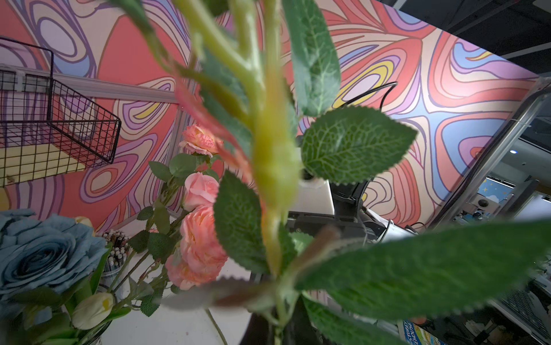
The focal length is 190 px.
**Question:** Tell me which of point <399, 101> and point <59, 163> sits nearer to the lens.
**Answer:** point <59, 163>

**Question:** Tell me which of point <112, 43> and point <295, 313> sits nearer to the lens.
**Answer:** point <295, 313>

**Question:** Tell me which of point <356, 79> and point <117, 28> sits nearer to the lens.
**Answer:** point <117, 28>

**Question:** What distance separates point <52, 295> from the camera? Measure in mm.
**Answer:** approximately 158mm

